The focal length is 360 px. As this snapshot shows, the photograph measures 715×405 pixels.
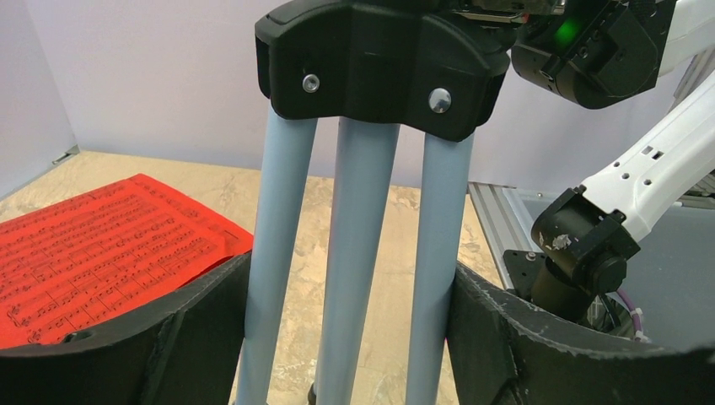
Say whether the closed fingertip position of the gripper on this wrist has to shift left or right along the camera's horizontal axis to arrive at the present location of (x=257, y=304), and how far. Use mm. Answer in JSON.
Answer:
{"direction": "left", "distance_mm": 28}

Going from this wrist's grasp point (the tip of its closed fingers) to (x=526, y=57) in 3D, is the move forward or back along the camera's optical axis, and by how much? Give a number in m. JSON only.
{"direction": "forward", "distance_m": 0.096}

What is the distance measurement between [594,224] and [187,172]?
601 mm

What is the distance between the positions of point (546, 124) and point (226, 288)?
2.069 feet

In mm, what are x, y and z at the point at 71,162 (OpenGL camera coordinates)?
(-502, 74, -616)

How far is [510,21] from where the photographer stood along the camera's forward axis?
0.377ft

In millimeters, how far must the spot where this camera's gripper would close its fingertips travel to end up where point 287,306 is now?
287

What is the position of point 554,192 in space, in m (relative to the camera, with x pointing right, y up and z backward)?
(0.364, 0.024, -0.686)

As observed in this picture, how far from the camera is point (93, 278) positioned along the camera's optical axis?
14.57 inches

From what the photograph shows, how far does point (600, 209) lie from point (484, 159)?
1.074 ft

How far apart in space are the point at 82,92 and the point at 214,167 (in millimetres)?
253

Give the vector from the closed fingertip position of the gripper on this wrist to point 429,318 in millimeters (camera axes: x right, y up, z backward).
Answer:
(30, -14, 26)

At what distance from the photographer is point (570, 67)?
8.43 inches

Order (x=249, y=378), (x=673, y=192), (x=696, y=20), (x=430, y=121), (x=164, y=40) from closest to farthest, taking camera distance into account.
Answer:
(x=430, y=121)
(x=249, y=378)
(x=696, y=20)
(x=673, y=192)
(x=164, y=40)

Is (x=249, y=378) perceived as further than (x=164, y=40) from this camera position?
No

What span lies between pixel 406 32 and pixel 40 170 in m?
0.736

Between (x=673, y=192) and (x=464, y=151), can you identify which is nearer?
(x=464, y=151)

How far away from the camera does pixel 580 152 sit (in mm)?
636

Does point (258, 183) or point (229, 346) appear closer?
point (229, 346)

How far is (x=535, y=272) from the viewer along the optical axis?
482mm

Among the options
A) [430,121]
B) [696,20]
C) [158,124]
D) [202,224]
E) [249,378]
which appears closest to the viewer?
[430,121]

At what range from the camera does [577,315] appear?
40.3 centimetres

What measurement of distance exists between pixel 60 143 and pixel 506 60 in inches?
30.84

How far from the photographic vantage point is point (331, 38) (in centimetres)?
9.5

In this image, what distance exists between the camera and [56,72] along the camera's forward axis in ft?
1.968

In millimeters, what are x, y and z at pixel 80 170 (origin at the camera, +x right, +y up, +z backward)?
(-470, 58, -595)

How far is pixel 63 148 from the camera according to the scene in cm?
63.9
